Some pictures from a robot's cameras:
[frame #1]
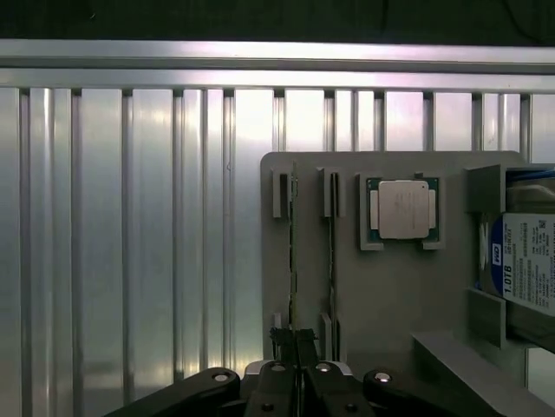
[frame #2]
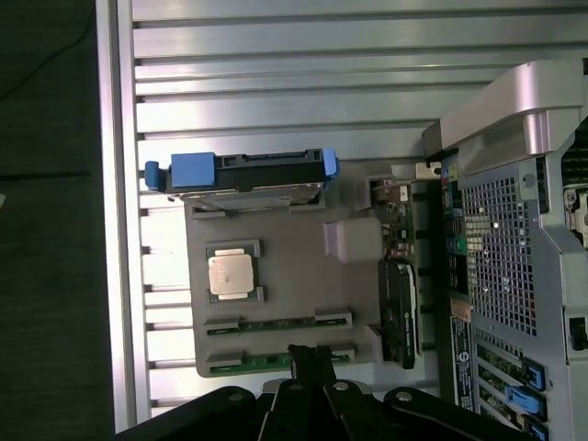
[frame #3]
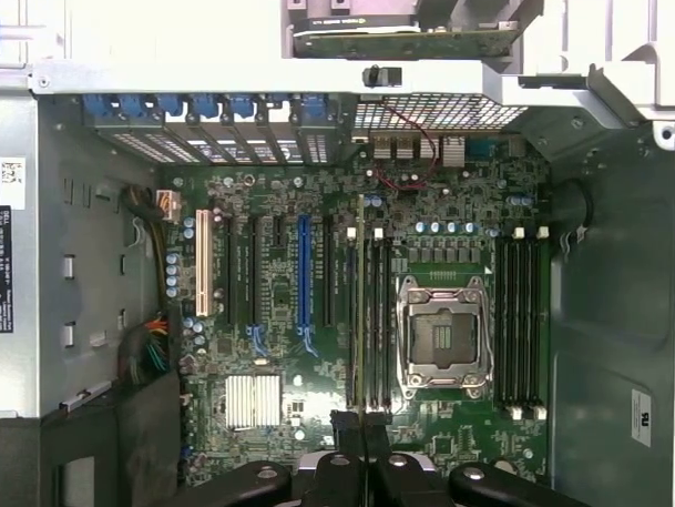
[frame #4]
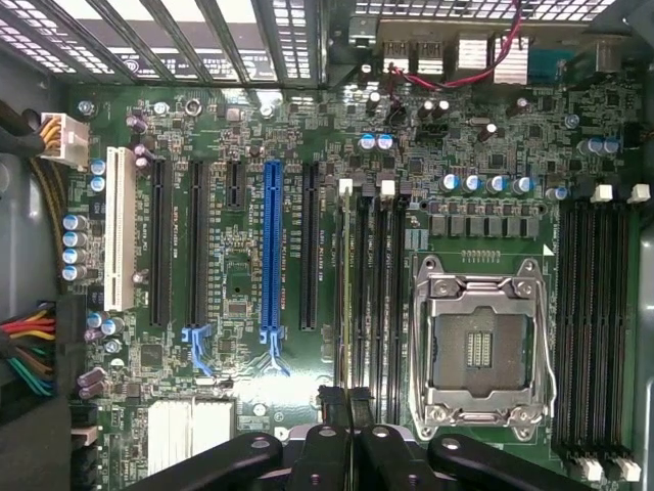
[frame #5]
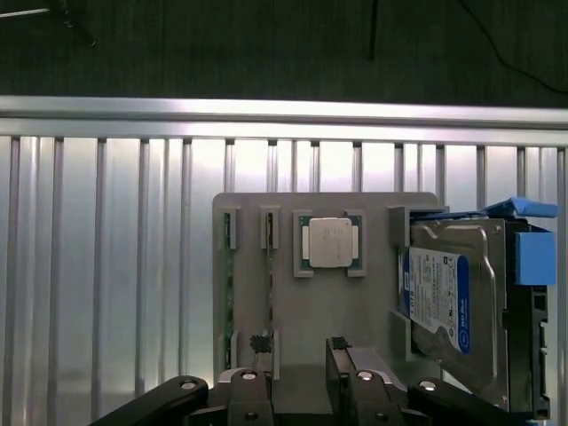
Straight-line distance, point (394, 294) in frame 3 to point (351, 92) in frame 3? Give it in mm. Approx. 189 mm.
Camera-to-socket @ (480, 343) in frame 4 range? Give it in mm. Approx. 223 mm.
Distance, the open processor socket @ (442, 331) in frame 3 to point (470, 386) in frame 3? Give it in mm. Approx. 52 mm.
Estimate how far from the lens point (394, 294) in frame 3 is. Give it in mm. Approx. 362 mm.
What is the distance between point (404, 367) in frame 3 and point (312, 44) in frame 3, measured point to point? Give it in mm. Approx. 260 mm.
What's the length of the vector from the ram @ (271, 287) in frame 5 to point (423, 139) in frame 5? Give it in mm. Approx. 200 mm.
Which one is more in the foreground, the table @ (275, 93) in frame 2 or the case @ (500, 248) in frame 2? The case.
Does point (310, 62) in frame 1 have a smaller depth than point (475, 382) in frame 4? No.
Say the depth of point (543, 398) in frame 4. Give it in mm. Approx. 223 mm.
